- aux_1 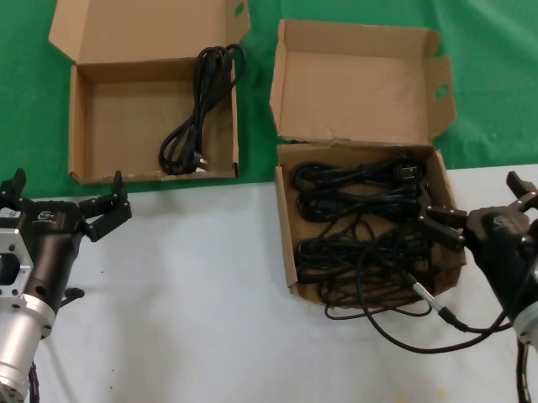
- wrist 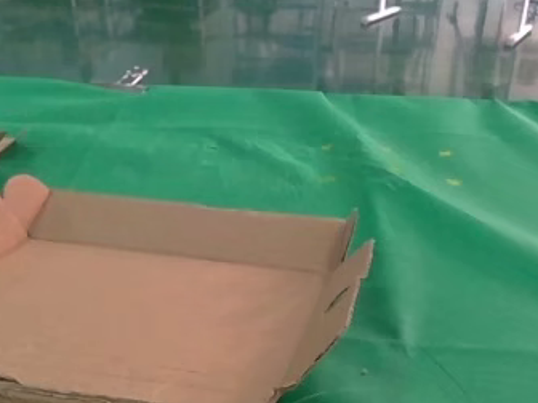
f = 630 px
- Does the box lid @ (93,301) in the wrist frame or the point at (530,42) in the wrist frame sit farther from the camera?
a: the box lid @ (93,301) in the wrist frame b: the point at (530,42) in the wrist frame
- b
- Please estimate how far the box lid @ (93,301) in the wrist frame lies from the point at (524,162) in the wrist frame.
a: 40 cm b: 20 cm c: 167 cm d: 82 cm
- a
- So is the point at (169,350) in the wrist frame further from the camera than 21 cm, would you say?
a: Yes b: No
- a
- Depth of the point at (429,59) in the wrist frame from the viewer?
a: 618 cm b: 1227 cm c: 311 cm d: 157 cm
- c
